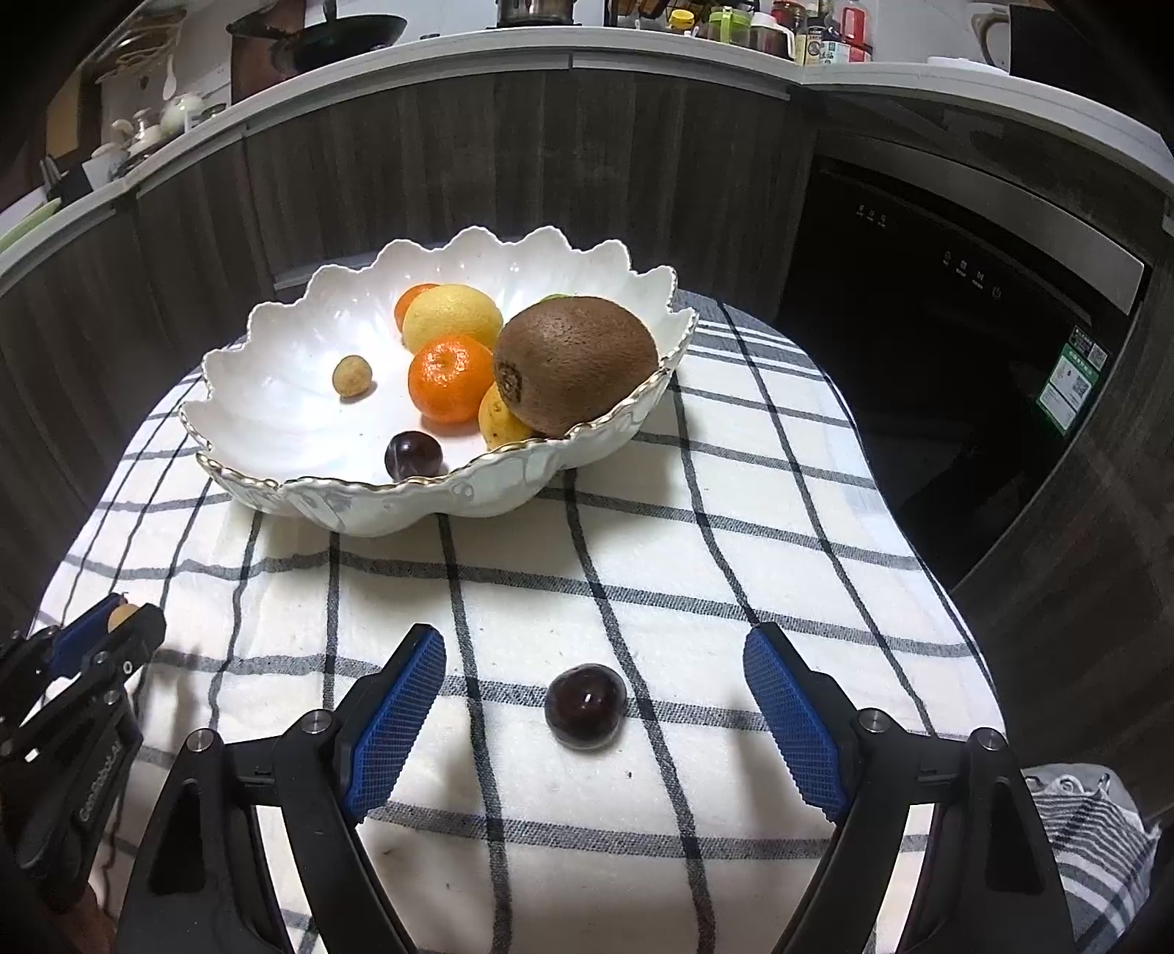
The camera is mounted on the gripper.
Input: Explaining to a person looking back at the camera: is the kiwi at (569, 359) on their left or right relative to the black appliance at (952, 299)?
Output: Right.
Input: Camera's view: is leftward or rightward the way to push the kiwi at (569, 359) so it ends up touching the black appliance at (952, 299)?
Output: Rightward.
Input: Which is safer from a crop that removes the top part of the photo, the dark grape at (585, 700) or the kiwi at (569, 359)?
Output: The dark grape.
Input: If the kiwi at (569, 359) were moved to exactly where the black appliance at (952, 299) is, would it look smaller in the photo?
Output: Yes.
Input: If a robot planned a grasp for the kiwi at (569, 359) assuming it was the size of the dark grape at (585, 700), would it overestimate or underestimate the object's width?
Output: Underestimate.
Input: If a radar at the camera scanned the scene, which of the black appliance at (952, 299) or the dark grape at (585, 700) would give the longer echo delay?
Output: The black appliance.
